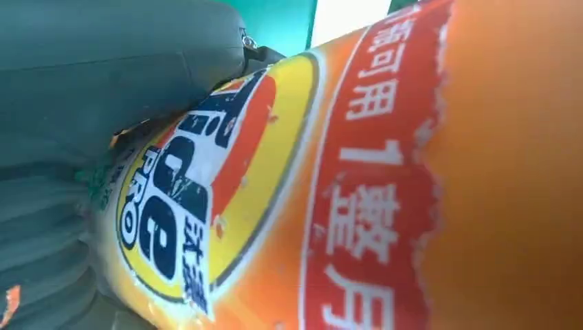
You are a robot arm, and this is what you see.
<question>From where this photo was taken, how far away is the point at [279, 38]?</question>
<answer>That's 0.60m.</answer>
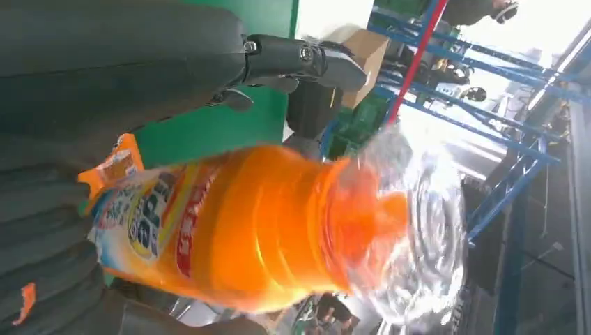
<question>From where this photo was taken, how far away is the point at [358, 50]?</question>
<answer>That's 1.03m.</answer>
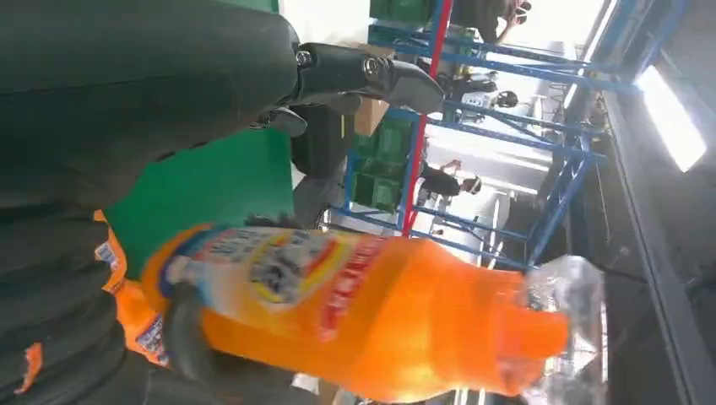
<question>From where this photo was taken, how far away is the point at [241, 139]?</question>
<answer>That's 0.71m.</answer>
